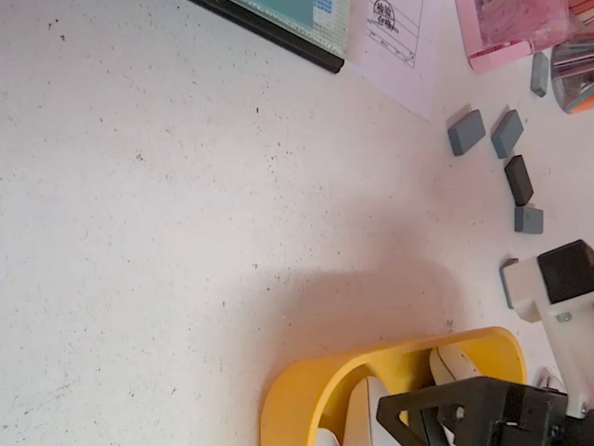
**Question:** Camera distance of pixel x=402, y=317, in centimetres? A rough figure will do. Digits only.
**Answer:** 41

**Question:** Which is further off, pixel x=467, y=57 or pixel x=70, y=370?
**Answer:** pixel x=467, y=57

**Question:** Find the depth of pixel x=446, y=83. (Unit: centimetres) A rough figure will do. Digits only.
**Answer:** 47

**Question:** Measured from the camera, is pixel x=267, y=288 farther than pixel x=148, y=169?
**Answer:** Yes.

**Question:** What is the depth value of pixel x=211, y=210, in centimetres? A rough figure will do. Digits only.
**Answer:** 30

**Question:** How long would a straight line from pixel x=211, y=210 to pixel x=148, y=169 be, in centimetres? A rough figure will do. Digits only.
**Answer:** 4

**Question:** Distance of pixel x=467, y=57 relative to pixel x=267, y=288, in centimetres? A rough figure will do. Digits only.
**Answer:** 31

